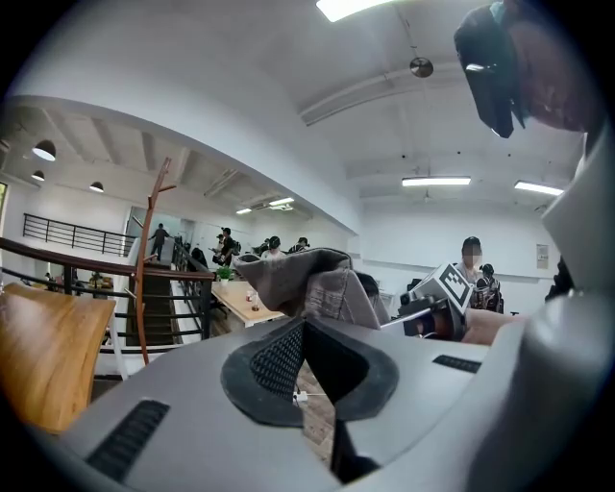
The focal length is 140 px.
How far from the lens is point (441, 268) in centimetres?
18.0

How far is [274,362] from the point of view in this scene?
66 millimetres

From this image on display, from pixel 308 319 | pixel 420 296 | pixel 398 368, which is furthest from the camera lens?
pixel 420 296

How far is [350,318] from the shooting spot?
102 mm

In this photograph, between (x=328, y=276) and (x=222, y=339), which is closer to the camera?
(x=222, y=339)

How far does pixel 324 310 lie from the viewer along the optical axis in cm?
10.9

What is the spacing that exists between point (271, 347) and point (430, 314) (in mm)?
218

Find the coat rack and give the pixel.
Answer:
[138,276]

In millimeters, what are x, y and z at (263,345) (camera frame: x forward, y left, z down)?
(64, 22, 51)

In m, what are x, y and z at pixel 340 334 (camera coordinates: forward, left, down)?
(0.075, -0.019, 0.052)

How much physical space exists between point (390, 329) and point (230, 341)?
0.536ft

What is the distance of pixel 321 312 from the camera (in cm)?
11.0

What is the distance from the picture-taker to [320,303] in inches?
4.39

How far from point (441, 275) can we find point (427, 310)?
0.056m

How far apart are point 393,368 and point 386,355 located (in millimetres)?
10

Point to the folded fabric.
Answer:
(309, 283)

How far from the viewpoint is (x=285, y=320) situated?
0.094 meters

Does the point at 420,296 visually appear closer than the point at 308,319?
No

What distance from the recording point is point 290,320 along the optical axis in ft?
0.309

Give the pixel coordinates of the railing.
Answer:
(67,259)
